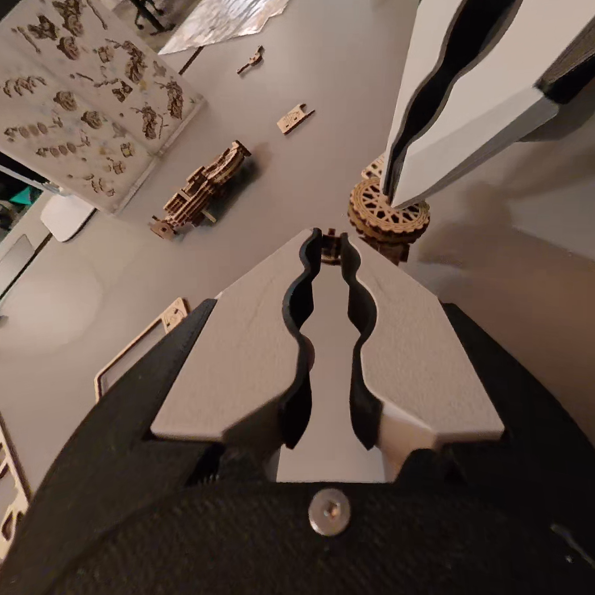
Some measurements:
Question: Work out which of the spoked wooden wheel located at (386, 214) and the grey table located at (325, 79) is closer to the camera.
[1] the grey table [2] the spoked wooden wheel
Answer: 2

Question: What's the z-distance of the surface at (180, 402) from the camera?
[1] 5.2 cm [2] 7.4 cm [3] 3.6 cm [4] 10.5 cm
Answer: 2

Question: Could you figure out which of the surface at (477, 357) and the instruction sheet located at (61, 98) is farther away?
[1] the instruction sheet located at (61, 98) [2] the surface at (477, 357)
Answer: 1

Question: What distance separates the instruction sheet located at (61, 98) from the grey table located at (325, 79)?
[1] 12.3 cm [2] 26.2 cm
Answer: 2

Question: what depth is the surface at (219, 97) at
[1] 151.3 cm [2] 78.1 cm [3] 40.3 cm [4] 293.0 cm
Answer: 3

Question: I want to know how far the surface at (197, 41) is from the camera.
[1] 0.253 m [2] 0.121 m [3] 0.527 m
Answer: 3

